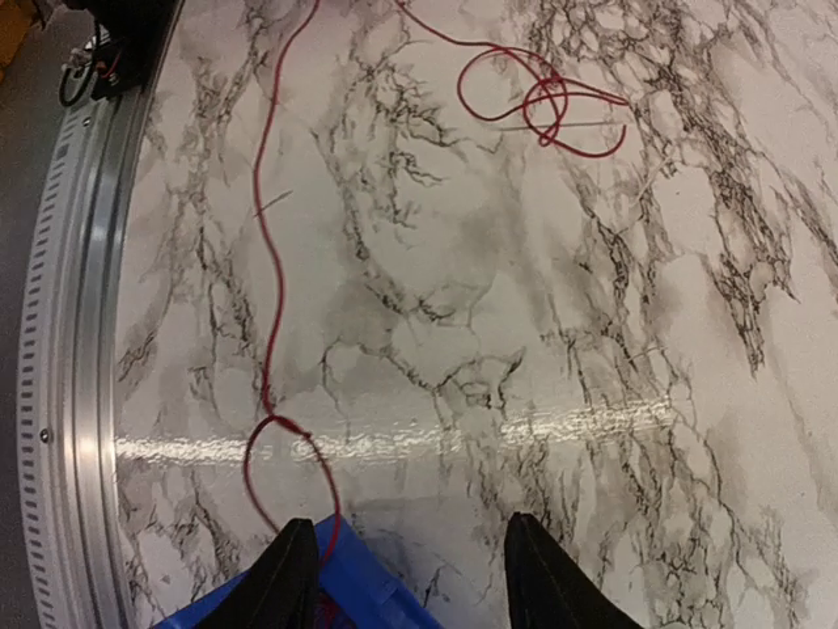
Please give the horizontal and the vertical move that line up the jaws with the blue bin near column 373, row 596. 0.6 inches to the left and 3.0 inches down
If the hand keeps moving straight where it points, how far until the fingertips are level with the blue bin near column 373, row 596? 1.0 inches
